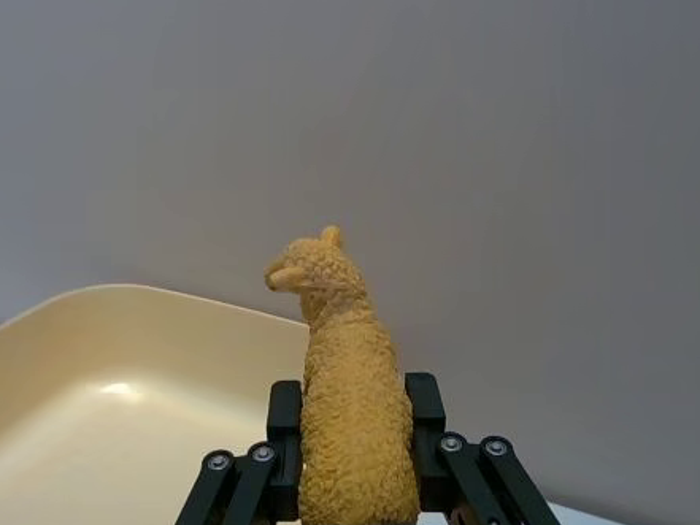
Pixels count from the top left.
Input: What is the true 3D distance from the spot at (132, 473) to the spot at (629, 210) (cm)?
Output: Roughly 32.1cm.
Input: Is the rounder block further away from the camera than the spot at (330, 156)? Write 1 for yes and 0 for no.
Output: I don't see the rounder block anywhere in the frame.
Input: What's farther from the viewpoint: the spot at (164, 451) or the spot at (246, 32)?
Output: The spot at (164, 451) is further.
Input: Do you have the sheep in sight? Write 1 for yes and 0 for no.
Output: 1
